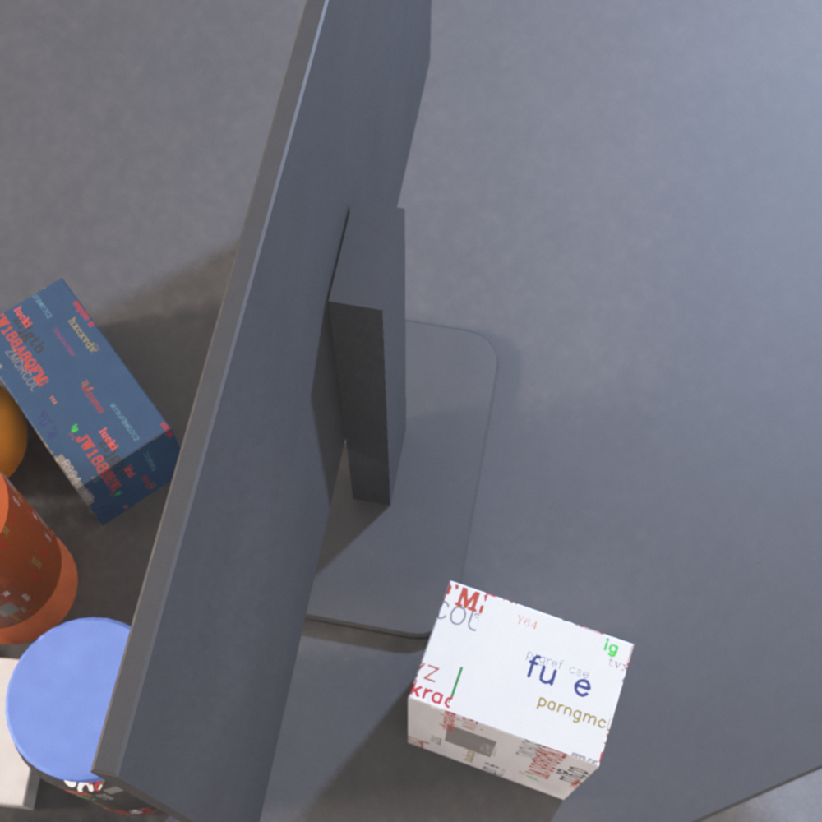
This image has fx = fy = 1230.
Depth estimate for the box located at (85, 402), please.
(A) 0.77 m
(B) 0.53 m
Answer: A
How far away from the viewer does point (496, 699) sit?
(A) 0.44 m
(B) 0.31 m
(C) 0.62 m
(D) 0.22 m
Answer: C
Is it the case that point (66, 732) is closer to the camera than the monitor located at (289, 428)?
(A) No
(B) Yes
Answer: A
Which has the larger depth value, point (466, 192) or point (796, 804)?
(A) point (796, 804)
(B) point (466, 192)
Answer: A
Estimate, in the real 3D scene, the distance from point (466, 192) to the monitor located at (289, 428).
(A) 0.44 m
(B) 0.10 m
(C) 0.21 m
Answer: A
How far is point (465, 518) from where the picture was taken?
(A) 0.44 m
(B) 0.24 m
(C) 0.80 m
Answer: C
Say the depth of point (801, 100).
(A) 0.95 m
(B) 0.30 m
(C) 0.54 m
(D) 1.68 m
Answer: A
